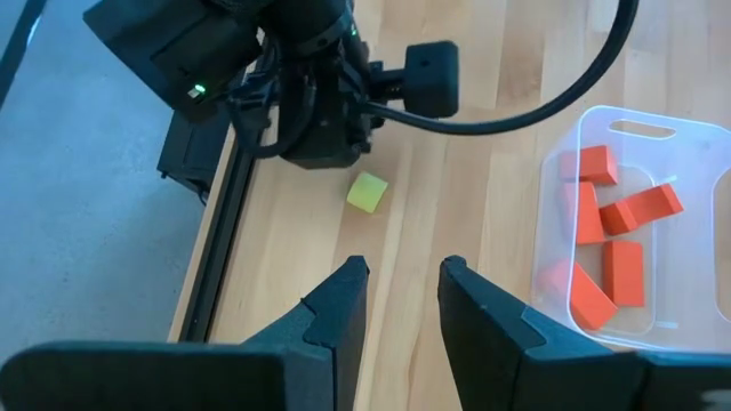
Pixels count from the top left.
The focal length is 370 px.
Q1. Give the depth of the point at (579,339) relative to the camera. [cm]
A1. It's 6 cm away.

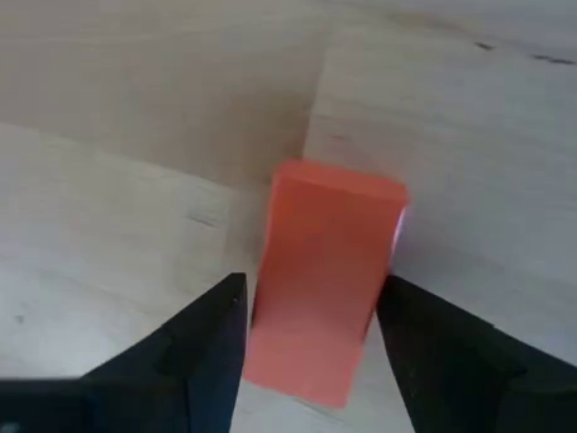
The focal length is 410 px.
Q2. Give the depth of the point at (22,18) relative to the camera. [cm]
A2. It's 10 cm away.

